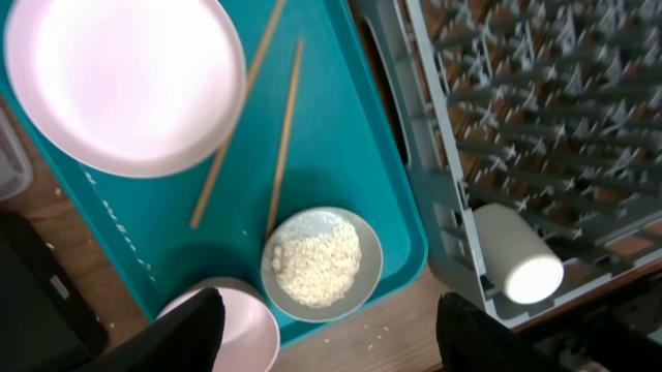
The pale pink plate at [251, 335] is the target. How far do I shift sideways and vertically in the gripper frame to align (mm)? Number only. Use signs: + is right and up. [-86, -228]
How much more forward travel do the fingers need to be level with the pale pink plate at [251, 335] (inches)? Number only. 7.1
